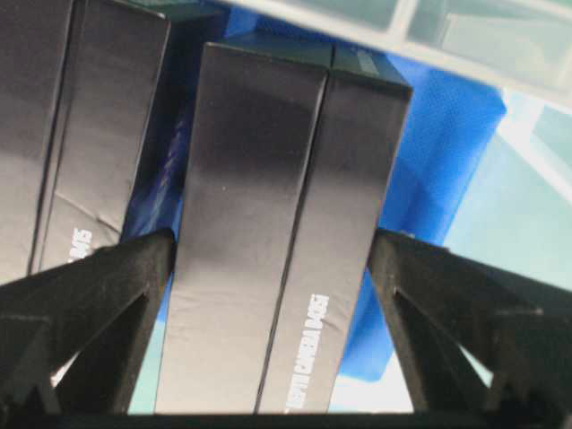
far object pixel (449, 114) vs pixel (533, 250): Pixel (449, 114)
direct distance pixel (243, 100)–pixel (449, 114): 11.0 cm
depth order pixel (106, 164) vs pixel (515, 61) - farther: Pixel (106, 164)
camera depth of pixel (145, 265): 13.7 cm
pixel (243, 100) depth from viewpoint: 13.7 cm
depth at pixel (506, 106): 21.3 cm
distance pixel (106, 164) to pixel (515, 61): 10.3 cm
